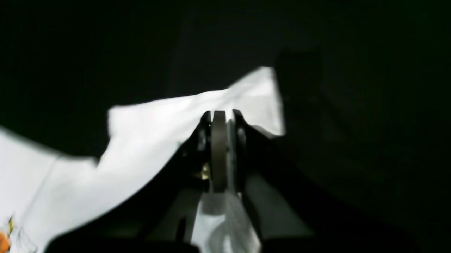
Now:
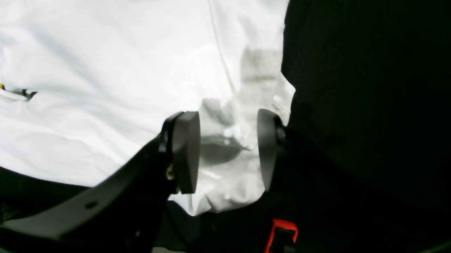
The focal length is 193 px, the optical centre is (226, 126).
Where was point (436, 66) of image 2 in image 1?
out of view
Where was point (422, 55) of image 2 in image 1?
out of view
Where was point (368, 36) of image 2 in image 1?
out of view
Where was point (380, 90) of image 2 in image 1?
out of view
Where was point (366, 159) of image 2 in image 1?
out of view
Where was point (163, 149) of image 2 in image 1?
on the gripper
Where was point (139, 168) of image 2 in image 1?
on the gripper
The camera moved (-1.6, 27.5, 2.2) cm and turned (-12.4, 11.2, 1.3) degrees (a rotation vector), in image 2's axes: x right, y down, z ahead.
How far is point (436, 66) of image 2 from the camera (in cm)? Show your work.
Match in image 1: out of view, so can't triangulate
Depth ≈ 19.8 cm
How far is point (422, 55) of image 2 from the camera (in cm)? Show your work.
Match in image 1: out of view, so can't triangulate
Depth ≈ 19.6 cm
